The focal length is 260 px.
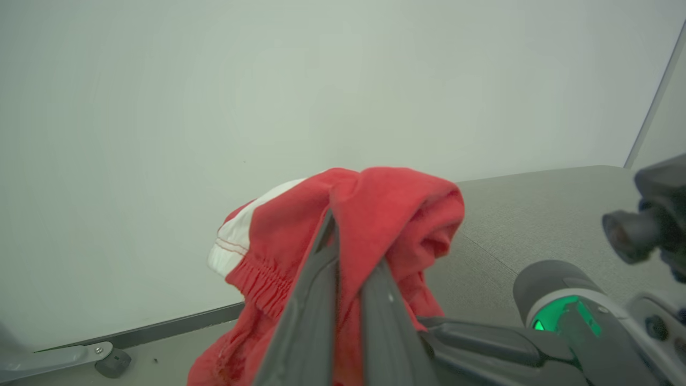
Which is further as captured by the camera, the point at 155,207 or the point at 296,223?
the point at 155,207

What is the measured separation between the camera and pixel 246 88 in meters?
0.48

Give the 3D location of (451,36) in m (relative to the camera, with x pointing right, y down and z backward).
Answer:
(0.250, -0.395, -0.599)

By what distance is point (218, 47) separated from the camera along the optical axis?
433 mm

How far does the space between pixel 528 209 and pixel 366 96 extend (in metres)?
0.43

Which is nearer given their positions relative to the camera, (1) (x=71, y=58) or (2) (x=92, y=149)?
(1) (x=71, y=58)

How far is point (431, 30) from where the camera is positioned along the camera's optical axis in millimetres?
574

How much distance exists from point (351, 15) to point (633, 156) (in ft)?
5.02

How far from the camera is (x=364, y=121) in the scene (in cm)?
60.0

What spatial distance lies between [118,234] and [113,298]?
0.16 m

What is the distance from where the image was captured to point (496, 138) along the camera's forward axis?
79.8 cm

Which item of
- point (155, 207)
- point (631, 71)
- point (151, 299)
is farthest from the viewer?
point (631, 71)

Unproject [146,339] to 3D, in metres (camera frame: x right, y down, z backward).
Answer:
(-0.469, 0.321, -0.582)

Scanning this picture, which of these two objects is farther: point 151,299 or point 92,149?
point 151,299

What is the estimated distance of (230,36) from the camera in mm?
434

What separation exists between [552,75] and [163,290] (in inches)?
48.66

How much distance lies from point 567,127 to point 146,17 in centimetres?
127.0

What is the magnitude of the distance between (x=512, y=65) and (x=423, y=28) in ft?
1.07

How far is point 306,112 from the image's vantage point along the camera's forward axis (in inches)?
21.23

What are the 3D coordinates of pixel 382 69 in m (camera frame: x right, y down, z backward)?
(0.083, -0.296, -0.567)

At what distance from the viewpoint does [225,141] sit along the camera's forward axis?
49.7 cm

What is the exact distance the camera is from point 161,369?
0.54m

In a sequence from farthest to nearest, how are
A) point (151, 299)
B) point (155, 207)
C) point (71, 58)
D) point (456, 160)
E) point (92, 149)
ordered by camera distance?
point (456, 160) > point (151, 299) > point (155, 207) > point (92, 149) > point (71, 58)
